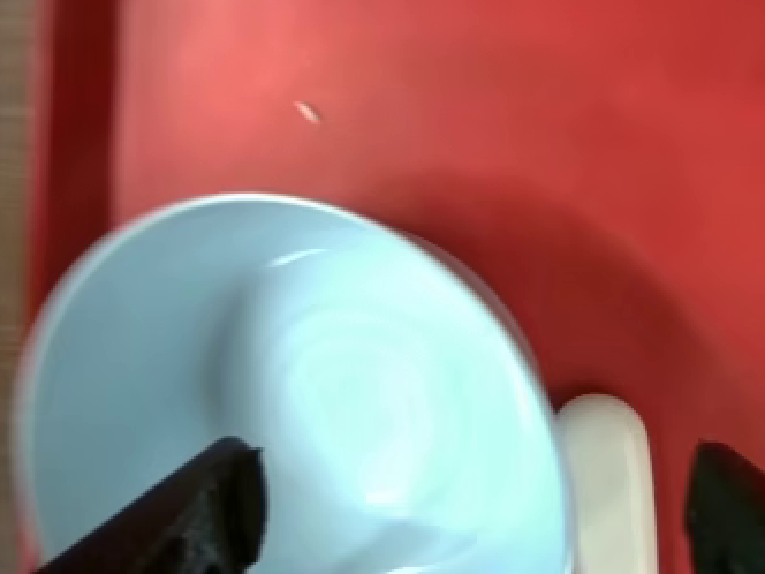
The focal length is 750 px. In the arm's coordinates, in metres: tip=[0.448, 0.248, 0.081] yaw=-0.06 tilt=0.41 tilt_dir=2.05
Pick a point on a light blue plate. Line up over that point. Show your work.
Light blue plate: at (254, 319)
Going straight down, the gripper lands at: (549, 319)
Error right in the image ≈ -0.073 m
Error up in the image ≈ -0.002 m
Image right, in the arm's axes = (cos(yaw), sin(yaw)) = (cos(-0.06), sin(-0.06)) = (0.998, -0.060)
Image up, in the arm's axes = (-sin(yaw), cos(yaw)) = (0.060, 0.998)
Move = error right * image right + error up * image up = -0.073 * (0.998, -0.060) + (-0.002) * (0.060, 0.998) = (-0.073, 0.002) m
Goal = tip + move = (0.448, 0.248) + (-0.073, 0.002) = (0.375, 0.250) m
Length of the move = sqrt((-0.073)^2 + 0.002^2) = 0.073 m
Lined up before moving (within 0.02 m)? 0.073 >= 0.02, so no
